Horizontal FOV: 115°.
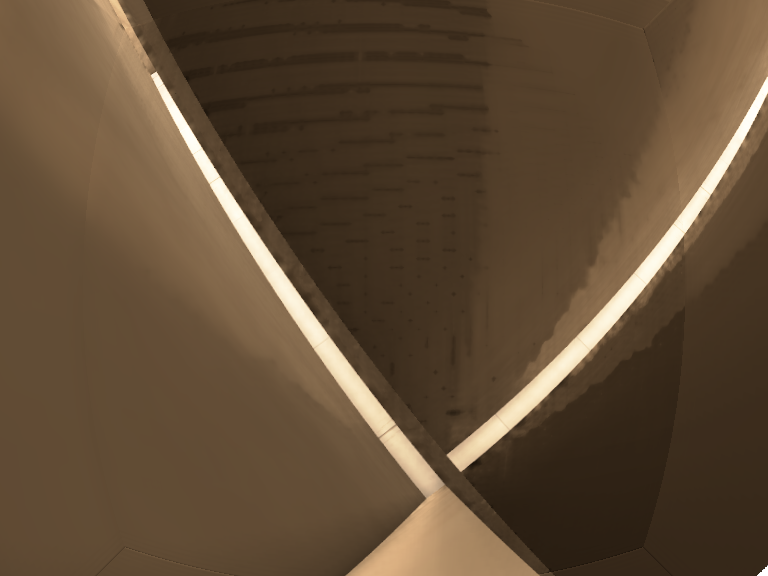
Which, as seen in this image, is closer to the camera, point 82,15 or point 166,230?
point 166,230

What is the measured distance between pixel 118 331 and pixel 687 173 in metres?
0.969

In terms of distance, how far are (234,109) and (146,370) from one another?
0.450ft

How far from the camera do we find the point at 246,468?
178 millimetres

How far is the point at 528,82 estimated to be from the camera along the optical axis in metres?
0.108

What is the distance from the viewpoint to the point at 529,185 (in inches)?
6.33

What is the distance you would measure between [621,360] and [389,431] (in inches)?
50.81

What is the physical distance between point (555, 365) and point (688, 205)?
1.264 metres

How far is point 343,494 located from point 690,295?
322mm

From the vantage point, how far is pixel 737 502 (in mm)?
12

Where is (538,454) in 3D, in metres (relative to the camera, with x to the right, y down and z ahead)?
(0.047, 0.051, 0.103)

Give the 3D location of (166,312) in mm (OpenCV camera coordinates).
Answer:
(-141, 16, 220)

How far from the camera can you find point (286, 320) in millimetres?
1171

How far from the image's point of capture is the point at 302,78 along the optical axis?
66mm

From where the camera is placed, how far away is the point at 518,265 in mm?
230

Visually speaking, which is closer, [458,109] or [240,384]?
[458,109]

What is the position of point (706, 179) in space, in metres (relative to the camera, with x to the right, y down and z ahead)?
(1.918, -0.645, 1.648)

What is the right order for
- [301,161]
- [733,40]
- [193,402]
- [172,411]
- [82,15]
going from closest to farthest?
1. [301,161]
2. [172,411]
3. [193,402]
4. [733,40]
5. [82,15]

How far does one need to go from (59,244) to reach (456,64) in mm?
172

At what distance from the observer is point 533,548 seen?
0.034 m

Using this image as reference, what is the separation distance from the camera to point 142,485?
0.306ft

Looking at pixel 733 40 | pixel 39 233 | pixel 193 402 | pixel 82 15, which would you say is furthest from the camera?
pixel 82 15

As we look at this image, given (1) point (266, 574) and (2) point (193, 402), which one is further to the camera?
(2) point (193, 402)
